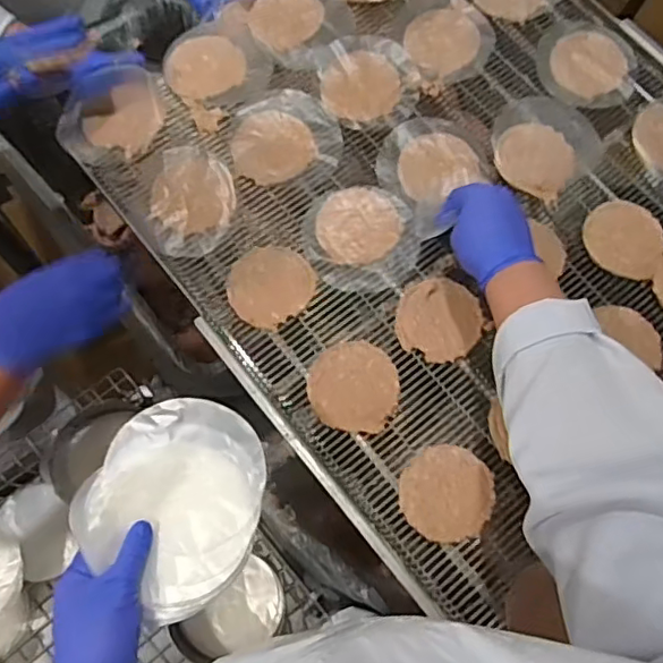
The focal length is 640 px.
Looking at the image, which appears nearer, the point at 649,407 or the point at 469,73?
the point at 649,407

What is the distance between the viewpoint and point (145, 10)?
3.316ft

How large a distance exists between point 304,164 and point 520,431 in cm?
40.7

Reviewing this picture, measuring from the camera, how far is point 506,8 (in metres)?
0.794

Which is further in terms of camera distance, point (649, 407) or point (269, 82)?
point (269, 82)

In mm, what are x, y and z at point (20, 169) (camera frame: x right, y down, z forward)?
(-423, -218, 931)

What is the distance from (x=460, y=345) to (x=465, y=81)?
0.329 metres

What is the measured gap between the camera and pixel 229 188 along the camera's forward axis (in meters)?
0.715

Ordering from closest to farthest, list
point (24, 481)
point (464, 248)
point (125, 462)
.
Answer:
1. point (125, 462)
2. point (464, 248)
3. point (24, 481)

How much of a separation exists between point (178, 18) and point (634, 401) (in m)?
0.901

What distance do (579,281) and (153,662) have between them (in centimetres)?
71.9

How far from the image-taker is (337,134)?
742 mm

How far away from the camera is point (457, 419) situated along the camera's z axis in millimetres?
623

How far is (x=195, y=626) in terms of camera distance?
791mm

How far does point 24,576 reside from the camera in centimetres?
80.7

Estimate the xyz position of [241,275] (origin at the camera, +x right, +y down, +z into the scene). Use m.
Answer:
(-0.088, -0.053, 0.668)

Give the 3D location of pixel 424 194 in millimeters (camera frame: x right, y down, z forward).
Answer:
(102, -143, 696)

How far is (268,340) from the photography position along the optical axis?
0.653 m

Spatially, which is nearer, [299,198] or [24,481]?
[299,198]

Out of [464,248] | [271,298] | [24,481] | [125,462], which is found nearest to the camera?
[125,462]

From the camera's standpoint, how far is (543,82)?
2.507ft

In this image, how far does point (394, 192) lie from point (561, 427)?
1.162ft

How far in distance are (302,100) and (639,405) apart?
506mm
